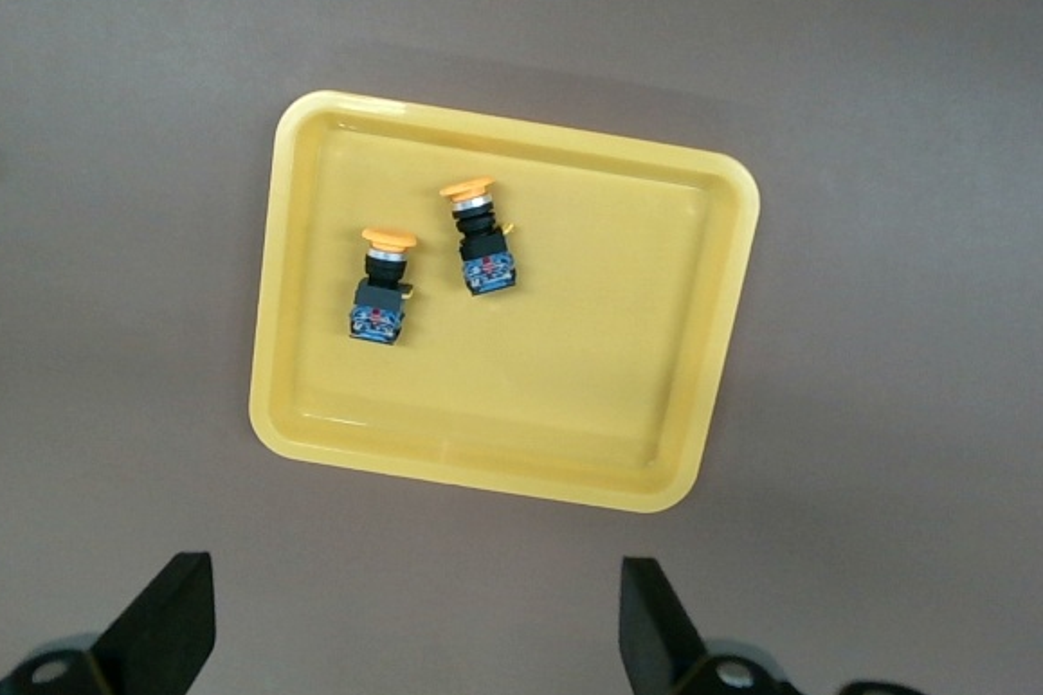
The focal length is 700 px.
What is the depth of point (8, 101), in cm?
49.6
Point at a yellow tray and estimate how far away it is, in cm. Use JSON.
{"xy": [611, 362], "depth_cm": 52.6}
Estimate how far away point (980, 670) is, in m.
0.57
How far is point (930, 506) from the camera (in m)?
0.54
